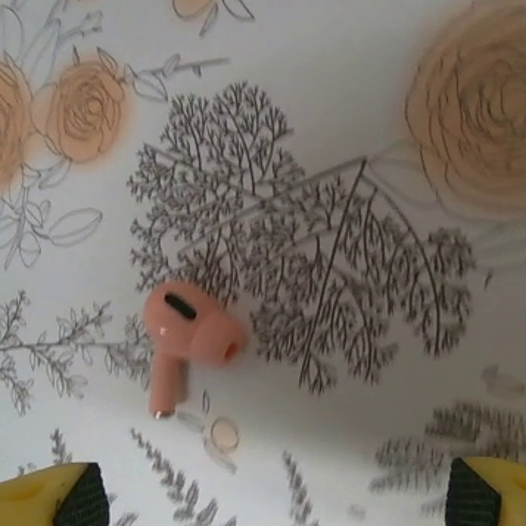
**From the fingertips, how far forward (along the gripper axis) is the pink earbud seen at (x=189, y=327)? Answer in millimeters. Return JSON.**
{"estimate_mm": 34}

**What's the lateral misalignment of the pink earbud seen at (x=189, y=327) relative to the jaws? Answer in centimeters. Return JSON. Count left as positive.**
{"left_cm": 1.8}

